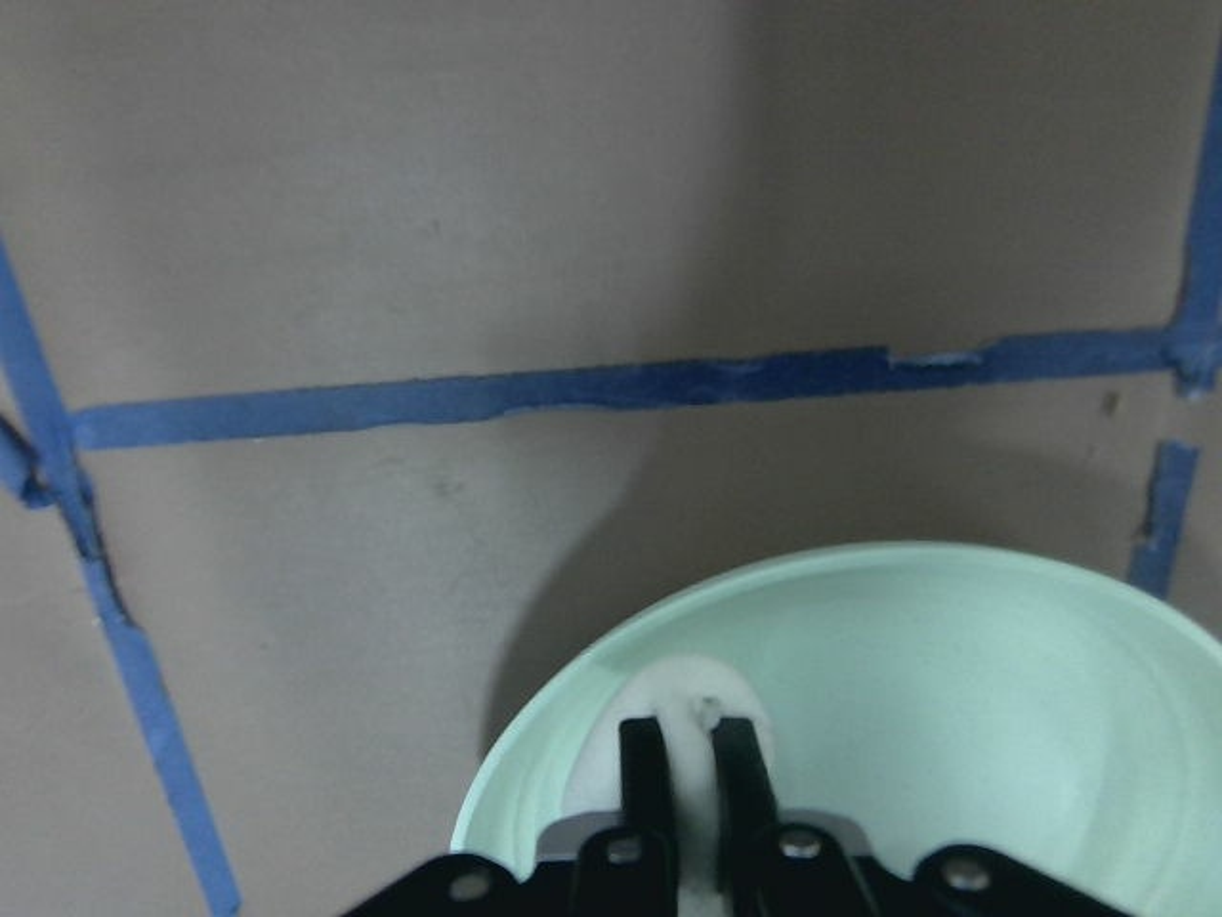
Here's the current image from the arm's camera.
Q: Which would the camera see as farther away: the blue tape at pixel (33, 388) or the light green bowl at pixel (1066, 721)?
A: light green bowl
